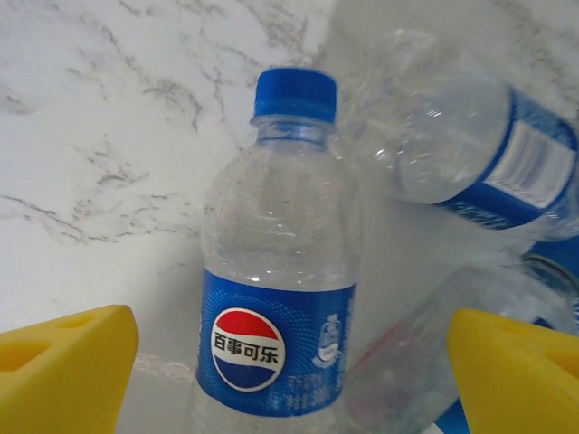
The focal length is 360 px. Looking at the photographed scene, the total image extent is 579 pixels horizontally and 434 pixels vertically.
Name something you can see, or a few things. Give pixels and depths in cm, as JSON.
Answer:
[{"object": "white marbled counter", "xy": [90, 135], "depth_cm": 14.1}]

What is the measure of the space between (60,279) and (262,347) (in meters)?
0.10

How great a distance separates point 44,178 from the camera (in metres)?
0.14

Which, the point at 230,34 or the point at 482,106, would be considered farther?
the point at 230,34

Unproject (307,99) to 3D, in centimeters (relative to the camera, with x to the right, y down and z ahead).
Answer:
(0.6, -3.9, 11.8)

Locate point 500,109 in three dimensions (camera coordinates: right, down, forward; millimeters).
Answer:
(75, -37, 124)

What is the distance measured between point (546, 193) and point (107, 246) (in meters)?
0.18

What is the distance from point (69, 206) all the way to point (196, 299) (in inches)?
2.57

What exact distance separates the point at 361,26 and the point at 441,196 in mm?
90

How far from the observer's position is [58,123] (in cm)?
13.8

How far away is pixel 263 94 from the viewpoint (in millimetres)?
121

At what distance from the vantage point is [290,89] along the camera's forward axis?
11.7 centimetres

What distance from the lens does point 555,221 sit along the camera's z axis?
0.15 metres

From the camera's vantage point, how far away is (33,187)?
138 mm

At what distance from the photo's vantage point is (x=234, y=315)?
0.11m

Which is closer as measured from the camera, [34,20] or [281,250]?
[281,250]

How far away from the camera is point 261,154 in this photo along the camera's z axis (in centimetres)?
12.1

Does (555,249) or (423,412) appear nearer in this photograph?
(423,412)
